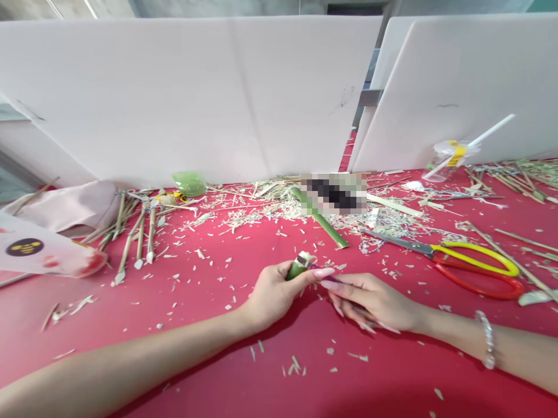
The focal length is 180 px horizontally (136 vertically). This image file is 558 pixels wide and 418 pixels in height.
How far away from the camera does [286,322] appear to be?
236 millimetres

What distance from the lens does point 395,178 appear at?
0.540m

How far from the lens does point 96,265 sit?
1.035 feet

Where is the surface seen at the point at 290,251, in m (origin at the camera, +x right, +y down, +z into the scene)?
(0.022, 0.102, 0.334)

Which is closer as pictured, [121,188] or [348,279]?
[348,279]

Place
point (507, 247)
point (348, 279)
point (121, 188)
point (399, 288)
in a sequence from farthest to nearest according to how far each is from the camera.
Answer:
point (121, 188) > point (507, 247) > point (399, 288) > point (348, 279)

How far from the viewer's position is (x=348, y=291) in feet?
0.690

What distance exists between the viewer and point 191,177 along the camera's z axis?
1.615 ft

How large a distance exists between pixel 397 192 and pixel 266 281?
0.454 m

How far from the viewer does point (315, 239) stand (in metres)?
0.353

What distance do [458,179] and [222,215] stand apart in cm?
67.4

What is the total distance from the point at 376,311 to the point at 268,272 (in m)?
0.130

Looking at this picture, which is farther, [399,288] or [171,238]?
[171,238]

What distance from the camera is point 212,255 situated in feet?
1.102

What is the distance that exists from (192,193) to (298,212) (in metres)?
0.305

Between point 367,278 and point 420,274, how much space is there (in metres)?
0.130

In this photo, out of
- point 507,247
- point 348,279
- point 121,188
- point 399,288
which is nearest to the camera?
point 348,279

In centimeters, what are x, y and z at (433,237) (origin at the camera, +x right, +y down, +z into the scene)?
(29.6, 7.3, 34.0)

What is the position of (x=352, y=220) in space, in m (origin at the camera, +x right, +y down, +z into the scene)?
(0.160, 0.032, 0.393)

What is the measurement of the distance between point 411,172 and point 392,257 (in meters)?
0.436

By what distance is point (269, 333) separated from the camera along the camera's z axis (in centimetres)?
22.6

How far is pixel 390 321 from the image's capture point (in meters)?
0.189

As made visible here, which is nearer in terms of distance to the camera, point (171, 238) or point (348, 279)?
point (348, 279)
